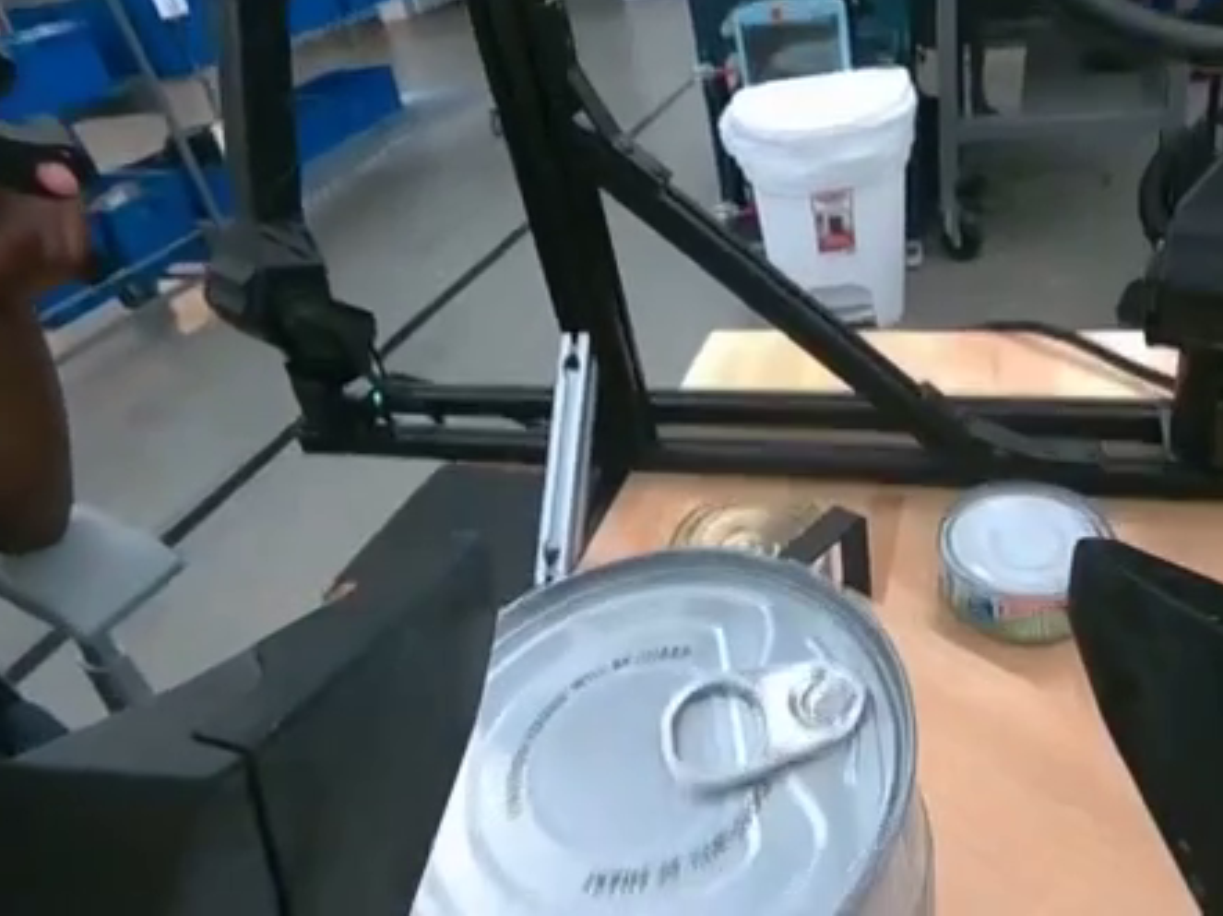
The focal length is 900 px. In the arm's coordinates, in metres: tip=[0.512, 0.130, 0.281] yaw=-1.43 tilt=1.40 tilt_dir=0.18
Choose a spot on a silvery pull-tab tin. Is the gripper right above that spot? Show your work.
Silvery pull-tab tin: at (776, 828)
Going straight down, the gripper lands at: (830, 774)
Offset right in the picture ≈ -0.009 m
Offset up in the picture ≈ -0.007 m
Picture right, in the arm's axes = (cos(yaw), sin(yaw)) = (cos(-1.43), sin(-1.43)) = (0.140, -0.990)
Picture up, in the arm's axes = (-sin(yaw), cos(yaw)) = (0.990, 0.140)
Move = offset right × picture right + offset up × picture up = -0.009 × (0.140, -0.990) + (-0.007) × (0.990, 0.140) = (-0.008, 0.008) m
Goal = tip + move = (0.512, 0.130) + (-0.008, 0.008) = (0.504, 0.138) m
Distance to move = √((-0.008)² + 0.008²) = 0.011 m
Lined up (within 0.02 m)? 0.011 < 0.02, so yes
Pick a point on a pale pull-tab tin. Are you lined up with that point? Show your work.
Pale pull-tab tin: at (806, 695)
Going straight down, the gripper lands at: (830, 774)
Offset right in the picture ≈ -0.002 m
Offset up in the picture ≈ 0.014 m
Picture right, in the arm's axes = (cos(yaw), sin(yaw)) = (cos(-1.43), sin(-1.43)) = (0.140, -0.990)
Picture up, in the arm's axes = (-sin(yaw), cos(yaw)) = (0.990, 0.140)
Move = offset right × picture right + offset up × picture up = -0.002 × (0.140, -0.990) + 0.014 × (0.990, 0.140) = (0.014, 0.004) m
Goal = tip + move = (0.512, 0.130) + (0.014, 0.004) = (0.526, 0.134) m
Distance to move = √(0.014² + 0.004²) = 0.015 m
Lined up (within 0.02 m)? 0.015 < 0.02, so yes
